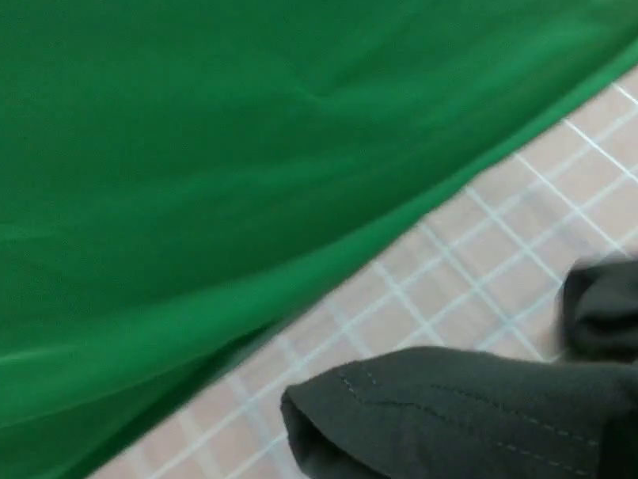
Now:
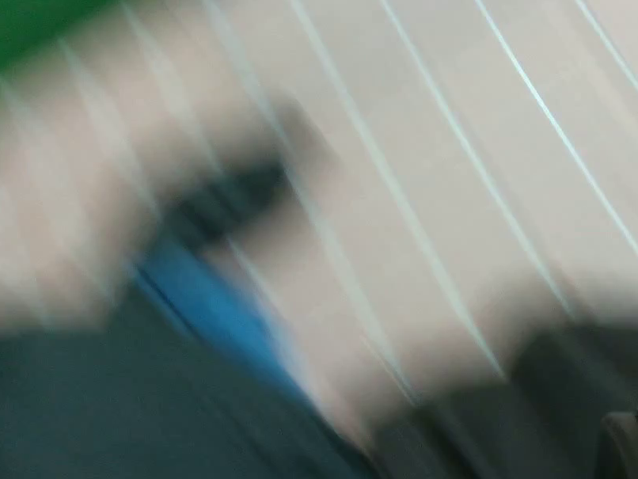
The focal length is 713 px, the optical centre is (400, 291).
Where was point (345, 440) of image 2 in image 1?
out of view
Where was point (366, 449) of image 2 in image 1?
out of view
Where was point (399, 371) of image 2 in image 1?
out of view
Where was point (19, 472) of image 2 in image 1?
out of view
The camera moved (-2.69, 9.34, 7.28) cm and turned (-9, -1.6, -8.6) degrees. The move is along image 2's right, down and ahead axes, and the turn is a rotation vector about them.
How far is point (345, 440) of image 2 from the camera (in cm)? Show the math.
In image 1: out of view, so can't triangulate
Depth by eye ≈ 40.2 cm
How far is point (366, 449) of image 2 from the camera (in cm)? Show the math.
In image 1: out of view, so can't triangulate
Depth by eye ≈ 39.7 cm
